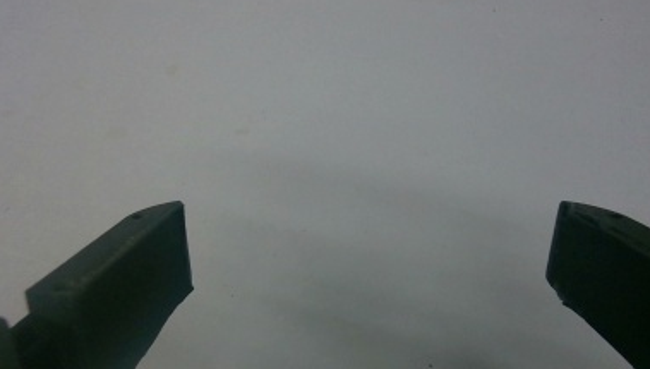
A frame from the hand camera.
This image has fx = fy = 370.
depth reading for point (139, 261) (cm) ... 7.2
point (172, 108)/point (311, 253) farther from lens ... point (172, 108)
depth at point (453, 249) (cm) ... 13.5
distance camera to point (470, 30) (cm) ... 19.5
